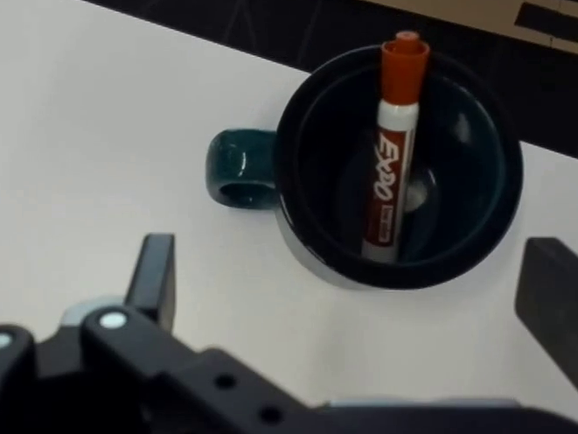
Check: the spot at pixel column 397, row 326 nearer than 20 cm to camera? nope
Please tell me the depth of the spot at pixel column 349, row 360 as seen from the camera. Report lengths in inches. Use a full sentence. The range from the camera to the spot at pixel column 349, row 360 is 13.7 in.
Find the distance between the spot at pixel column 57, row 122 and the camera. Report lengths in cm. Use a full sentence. Relative to the camera, the spot at pixel column 57, row 122 sits at a depth of 35.5 cm.
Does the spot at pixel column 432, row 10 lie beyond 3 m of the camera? nope
